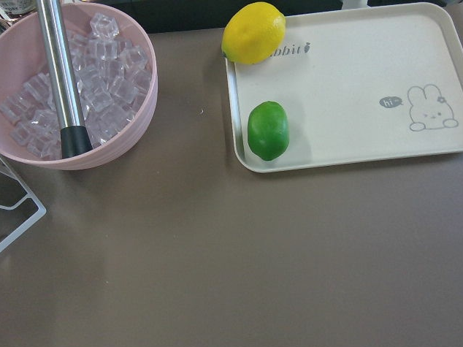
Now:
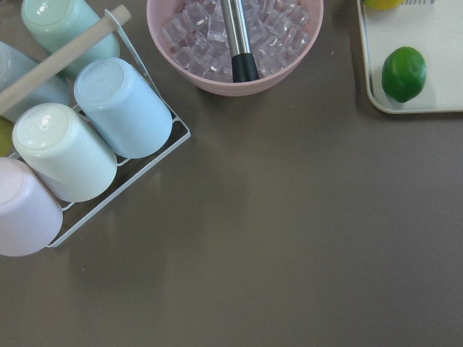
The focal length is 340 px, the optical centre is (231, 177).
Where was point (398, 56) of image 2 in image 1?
[257, 113]
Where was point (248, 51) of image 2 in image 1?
[78, 123]
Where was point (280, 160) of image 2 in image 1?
[142, 233]
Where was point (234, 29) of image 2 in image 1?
[62, 101]
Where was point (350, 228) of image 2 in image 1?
[218, 308]
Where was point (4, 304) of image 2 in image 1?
out of view
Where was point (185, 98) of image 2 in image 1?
[44, 171]
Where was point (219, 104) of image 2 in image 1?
[80, 175]
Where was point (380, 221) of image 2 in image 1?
[251, 297]
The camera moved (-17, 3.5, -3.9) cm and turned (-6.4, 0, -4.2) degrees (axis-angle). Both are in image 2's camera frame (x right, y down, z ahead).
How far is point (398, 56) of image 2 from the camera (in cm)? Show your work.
In image 1: (257, 113)
Lens distortion: small
Without the rotation = (257, 113) rotated by (6.4, 0, 4.2) degrees = (264, 75)
Parallax in x = 264 - 398 = -134 px
Pixels from centre = 264 - 231 = 33 px
Depth = (focal length * move right - pixels from centre * move ahead) / parallax = (340 * (-17) - 33 * (-3.9)) / (-134) = (-5780 - (-128.7)) / (-134) = -5651.3 / (-134) = 42.2 cm
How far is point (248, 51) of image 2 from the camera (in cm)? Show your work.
In image 1: (78, 123)
Lens distortion: small
Without the rotation = (78, 123) rotated by (6.4, 0, 4.2) degrees = (80, 72)
Parallax in x = 80 - 248 = -168 px
Pixels from centre = 80 - 231 = -151 px
Depth = (focal length * move right - pixels from centre * move ahead) / parallax = (340 * (-17) - (-151) * (-3.9)) / (-168) = (-5780 - 588.9) / (-168) = -6368.9 / (-168) = 37.9 cm
